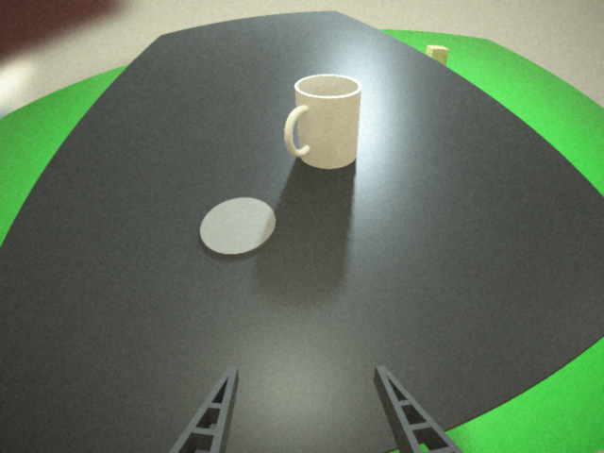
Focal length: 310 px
<question>Compute the depth of the coaster near (238, 226) in camera coordinates.
A) 17.6 cm
B) 9.1 cm
C) 34.0 cm</question>
<answer>C</answer>
<question>What is the distance between the camera and the mug near (326, 121)?
A) 50.9 cm
B) 72.1 cm
C) 35.9 cm
D) 25.3 cm</question>
<answer>C</answer>
<question>Can you tell me which is farther away, the spot at pixel (71, 308) or the spot at pixel (246, 21)?
A) the spot at pixel (246, 21)
B) the spot at pixel (71, 308)</question>
<answer>A</answer>
<question>Between the spot at pixel (558, 279) and the spot at pixel (473, 209), which is nearer the lens?
A) the spot at pixel (558, 279)
B) the spot at pixel (473, 209)</question>
<answer>A</answer>
<question>Which sits further from the lens, the spot at pixel (319, 372) or the spot at pixel (187, 55)?
A) the spot at pixel (319, 372)
B) the spot at pixel (187, 55)</question>
<answer>B</answer>
<question>Let me know the depth of the spot at pixel (563, 353).
A) 14.8 cm
B) 21.0 cm</question>
<answer>B</answer>
